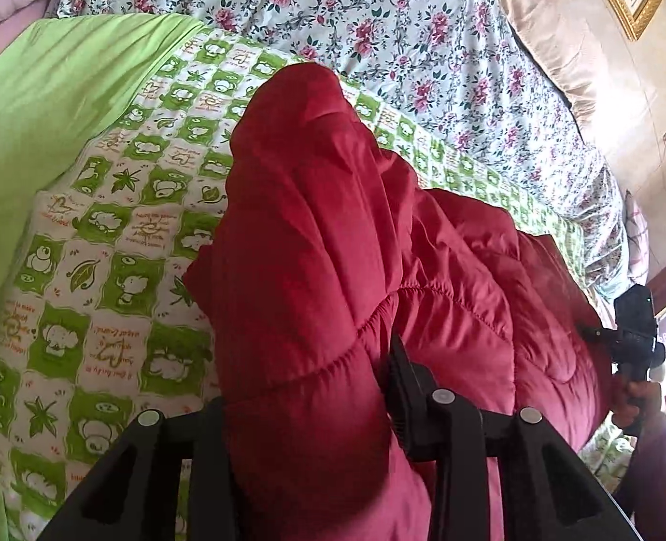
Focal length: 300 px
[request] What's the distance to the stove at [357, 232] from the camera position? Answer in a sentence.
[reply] This photo doesn't show any stove.
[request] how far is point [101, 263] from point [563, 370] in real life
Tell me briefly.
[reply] 34 cm
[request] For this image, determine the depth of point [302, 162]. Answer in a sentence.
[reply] The depth is 12 cm.
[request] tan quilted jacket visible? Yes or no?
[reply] no
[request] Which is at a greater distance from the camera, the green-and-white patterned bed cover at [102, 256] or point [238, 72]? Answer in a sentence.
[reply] Point [238, 72] is the more distant one.
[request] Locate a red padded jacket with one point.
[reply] [315, 247]
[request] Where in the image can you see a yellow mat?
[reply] I don't see a yellow mat.
